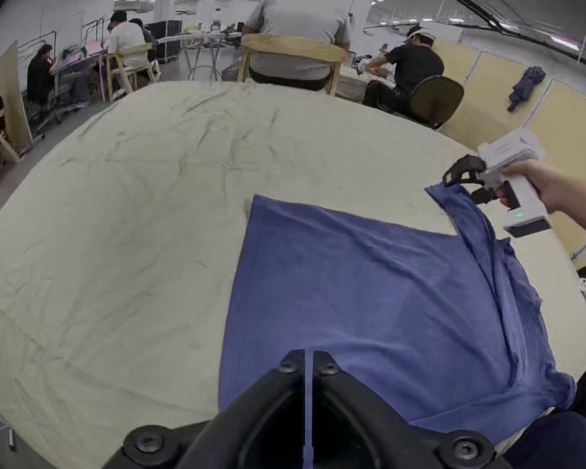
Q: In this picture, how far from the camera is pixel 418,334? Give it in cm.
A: About 21.2 cm
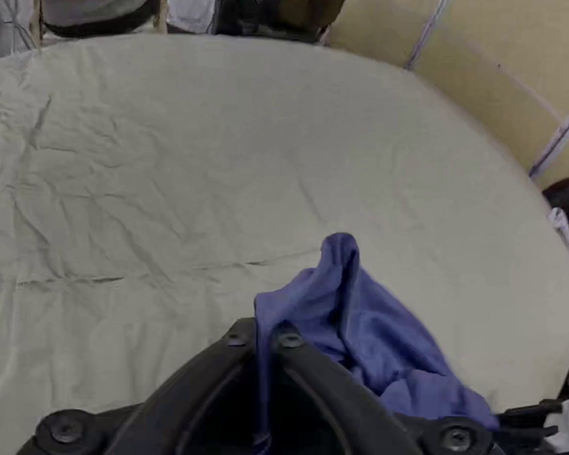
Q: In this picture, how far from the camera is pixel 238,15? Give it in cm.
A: About 124.8 cm
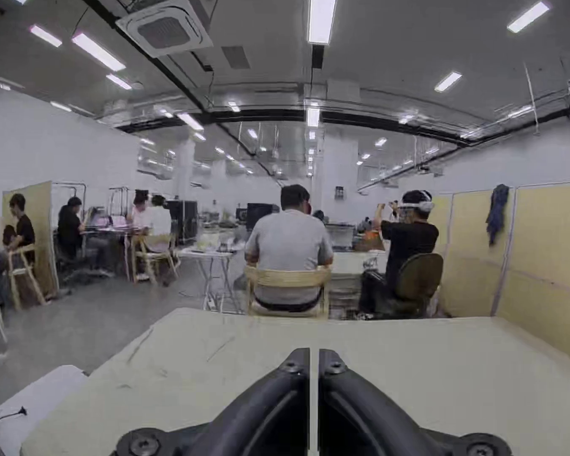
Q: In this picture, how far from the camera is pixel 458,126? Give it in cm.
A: About 606.7 cm
